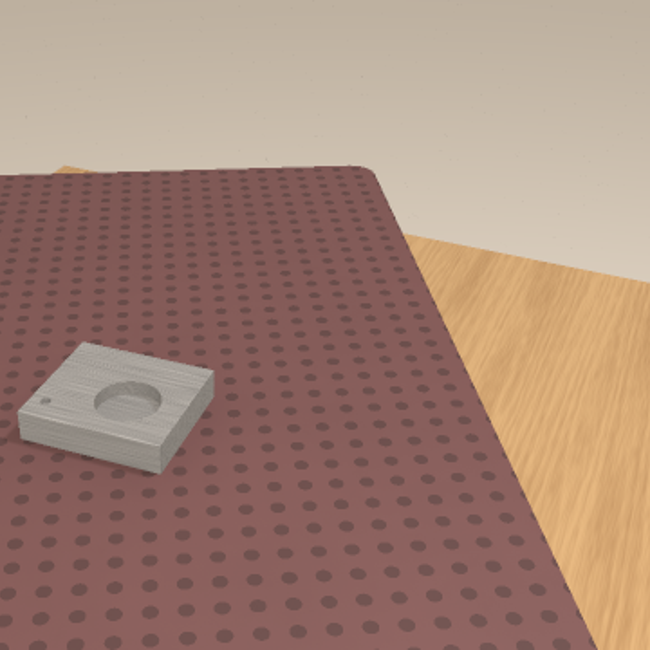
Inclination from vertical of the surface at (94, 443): 0°
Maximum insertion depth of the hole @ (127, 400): 8 mm
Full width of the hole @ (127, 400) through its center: 32 mm
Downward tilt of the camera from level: 32°
